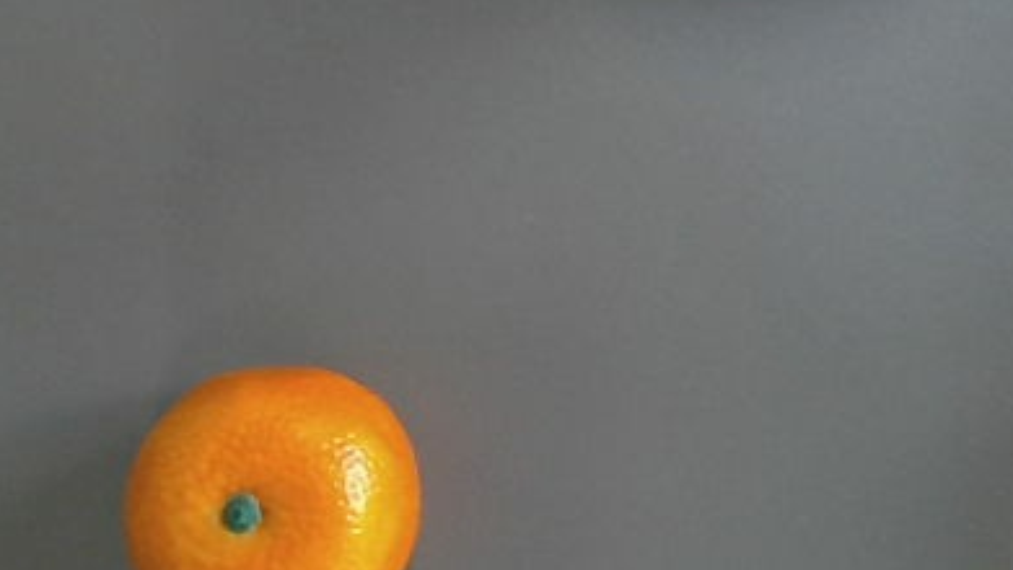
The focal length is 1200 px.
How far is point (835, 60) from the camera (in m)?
0.348
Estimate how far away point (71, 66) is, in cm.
34.9
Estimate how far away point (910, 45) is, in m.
0.349
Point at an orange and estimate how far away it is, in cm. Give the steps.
Pixel: (275, 488)
Endpoints: (125, 513), (418, 513)
Size in the image = 418 - 125 = 293 px
Real size ≈ 7.0 cm
Depth = focal length · real size / size in the image = 1200 · 7.0 / 293 = 28.7 cm
